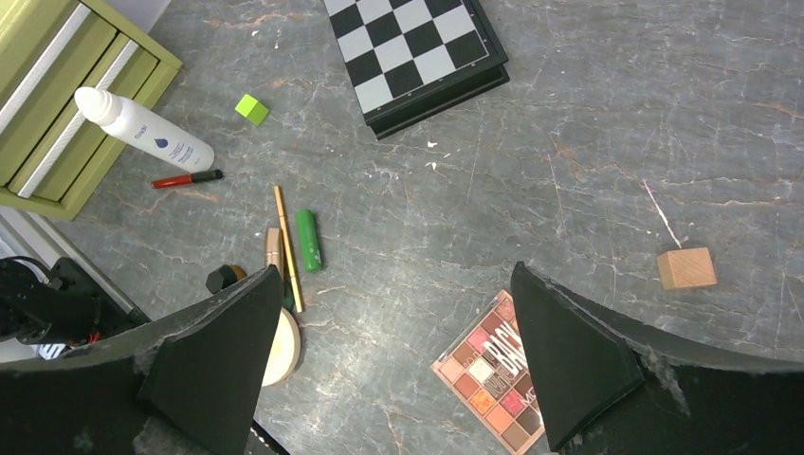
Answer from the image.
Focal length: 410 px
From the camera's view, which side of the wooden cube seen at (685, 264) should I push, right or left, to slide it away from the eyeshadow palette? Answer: left
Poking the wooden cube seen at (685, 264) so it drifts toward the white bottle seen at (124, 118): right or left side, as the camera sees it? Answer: right
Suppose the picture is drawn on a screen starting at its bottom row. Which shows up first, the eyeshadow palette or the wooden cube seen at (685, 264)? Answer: the eyeshadow palette
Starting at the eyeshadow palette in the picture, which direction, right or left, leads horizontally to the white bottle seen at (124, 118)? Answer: left
